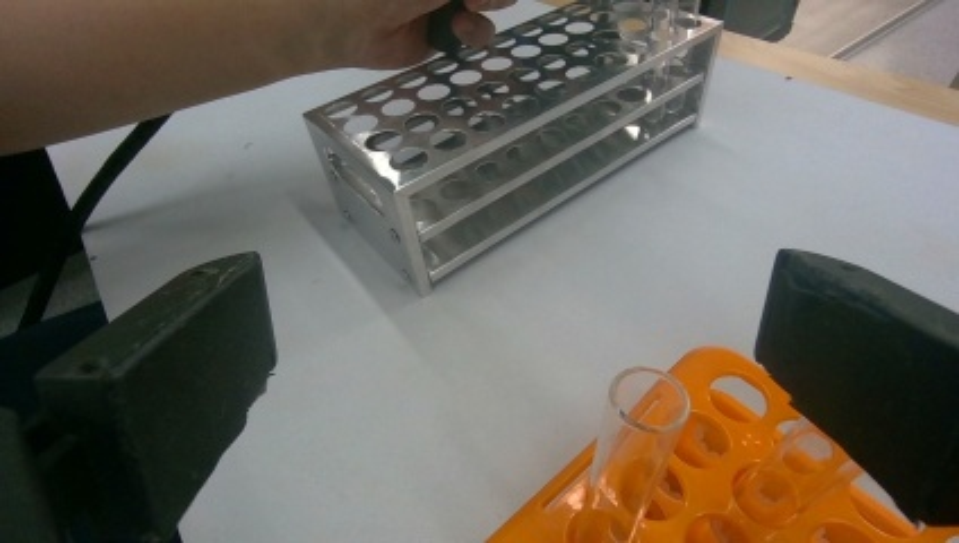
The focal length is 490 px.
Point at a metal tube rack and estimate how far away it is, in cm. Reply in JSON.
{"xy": [471, 141], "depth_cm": 23.7}
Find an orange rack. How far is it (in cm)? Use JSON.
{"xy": [731, 435], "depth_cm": 15.2}
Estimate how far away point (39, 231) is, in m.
1.177
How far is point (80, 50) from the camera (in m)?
0.241
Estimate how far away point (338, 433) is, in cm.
21.8
